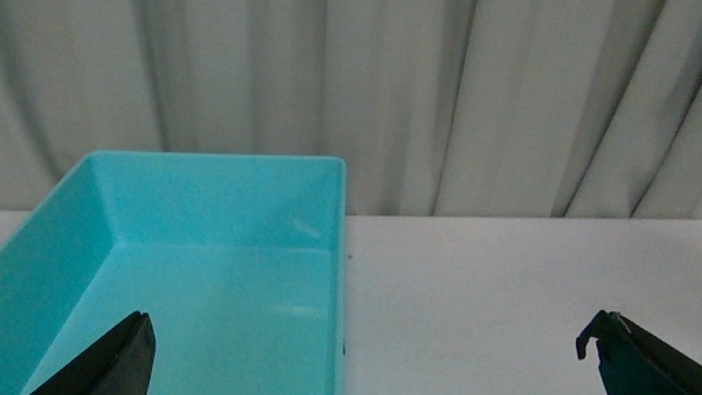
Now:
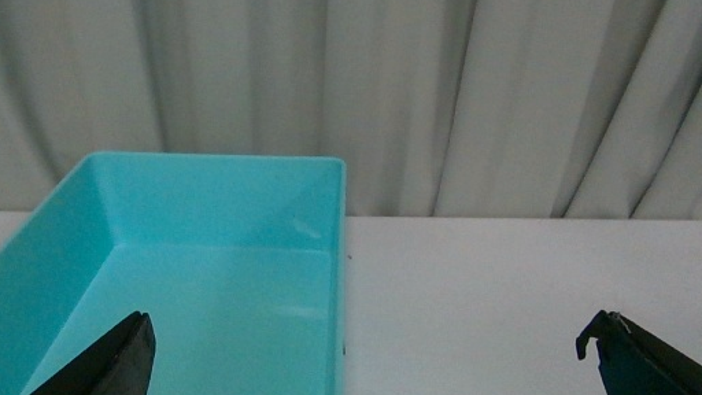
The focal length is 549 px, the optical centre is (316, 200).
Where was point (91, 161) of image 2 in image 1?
[90, 160]
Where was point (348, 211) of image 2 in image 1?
[349, 211]
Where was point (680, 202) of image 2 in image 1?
[681, 201]
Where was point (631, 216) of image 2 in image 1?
[632, 215]
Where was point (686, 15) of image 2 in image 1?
[687, 14]
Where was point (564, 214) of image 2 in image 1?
[564, 214]
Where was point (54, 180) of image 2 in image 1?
[53, 179]
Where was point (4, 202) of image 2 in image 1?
[4, 201]
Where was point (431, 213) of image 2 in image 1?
[431, 212]
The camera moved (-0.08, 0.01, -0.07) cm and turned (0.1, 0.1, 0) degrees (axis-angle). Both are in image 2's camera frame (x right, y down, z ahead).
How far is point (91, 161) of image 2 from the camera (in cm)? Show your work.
Same point in image 1: (90, 160)
Lens distortion: small
Without the rotation = (90, 160) rotated by (-0.1, -0.1, 0) degrees = (89, 161)
Parallax in x = 89 - 91 = -2 px, too small to triangulate
Depth: about 50.5 cm
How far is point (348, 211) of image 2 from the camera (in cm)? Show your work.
Same point in image 1: (349, 211)
Lens distortion: small
Without the rotation = (349, 211) rotated by (-0.1, -0.1, 0) degrees = (348, 212)
Parallax in y = 212 - 211 = 1 px, too small to triangulate
Depth: about 60.7 cm
